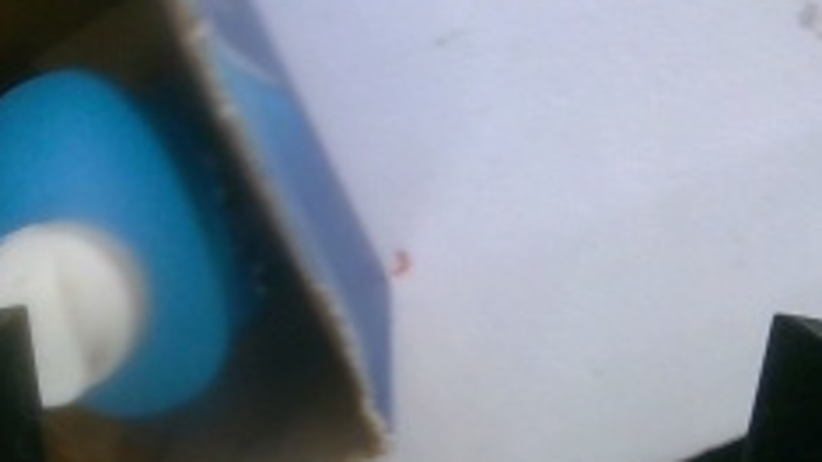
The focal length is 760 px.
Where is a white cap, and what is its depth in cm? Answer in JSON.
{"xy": [61, 271], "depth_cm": 13.8}
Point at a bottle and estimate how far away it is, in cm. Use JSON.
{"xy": [96, 190], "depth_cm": 16.3}
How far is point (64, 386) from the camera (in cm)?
13.5
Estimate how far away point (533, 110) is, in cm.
31.3
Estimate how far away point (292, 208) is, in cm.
18.0
